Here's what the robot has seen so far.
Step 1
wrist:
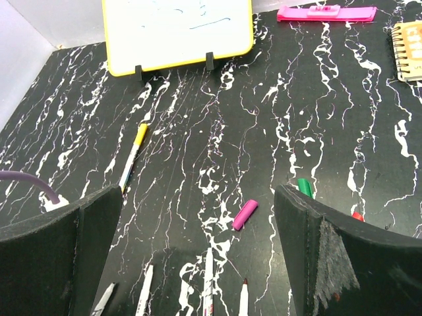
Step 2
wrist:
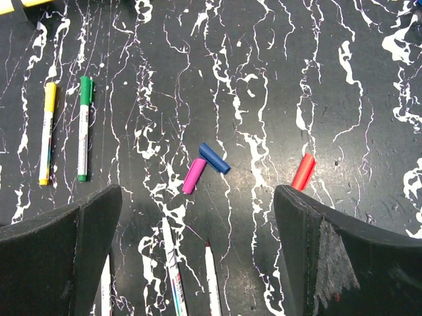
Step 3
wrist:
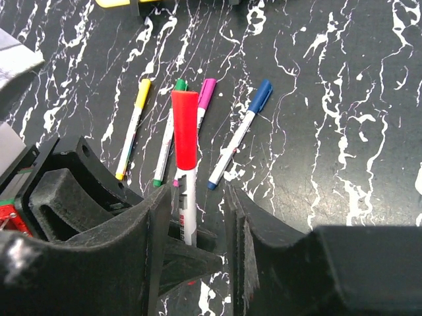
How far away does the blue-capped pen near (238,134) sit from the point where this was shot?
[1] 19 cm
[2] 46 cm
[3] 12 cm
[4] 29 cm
[4]
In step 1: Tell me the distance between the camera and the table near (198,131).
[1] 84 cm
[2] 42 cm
[2]
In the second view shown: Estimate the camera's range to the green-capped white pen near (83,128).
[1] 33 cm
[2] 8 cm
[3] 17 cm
[1]
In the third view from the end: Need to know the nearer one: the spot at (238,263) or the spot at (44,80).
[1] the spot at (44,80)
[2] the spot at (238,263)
[2]
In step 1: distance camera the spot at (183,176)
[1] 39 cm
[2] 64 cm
[1]
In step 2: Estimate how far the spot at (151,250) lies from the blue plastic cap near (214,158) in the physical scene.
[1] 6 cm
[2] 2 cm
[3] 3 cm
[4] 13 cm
[4]
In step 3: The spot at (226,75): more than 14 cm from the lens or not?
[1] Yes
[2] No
[1]
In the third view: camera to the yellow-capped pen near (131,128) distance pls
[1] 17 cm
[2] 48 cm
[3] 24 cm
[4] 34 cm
[4]
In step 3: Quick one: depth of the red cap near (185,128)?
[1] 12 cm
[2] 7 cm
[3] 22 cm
[1]
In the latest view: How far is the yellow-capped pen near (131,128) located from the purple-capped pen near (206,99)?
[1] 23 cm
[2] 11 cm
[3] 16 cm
[2]
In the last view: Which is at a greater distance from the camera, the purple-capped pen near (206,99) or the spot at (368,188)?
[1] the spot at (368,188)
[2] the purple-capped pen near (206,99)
[2]
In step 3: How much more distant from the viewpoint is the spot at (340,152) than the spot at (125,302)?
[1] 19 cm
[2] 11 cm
[1]
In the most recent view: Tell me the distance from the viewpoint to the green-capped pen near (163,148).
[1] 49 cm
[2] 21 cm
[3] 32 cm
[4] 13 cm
[3]
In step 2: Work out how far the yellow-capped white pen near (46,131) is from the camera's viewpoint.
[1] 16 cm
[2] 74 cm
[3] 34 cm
[3]
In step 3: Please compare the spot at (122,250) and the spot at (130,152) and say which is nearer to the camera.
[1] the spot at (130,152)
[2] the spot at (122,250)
[2]
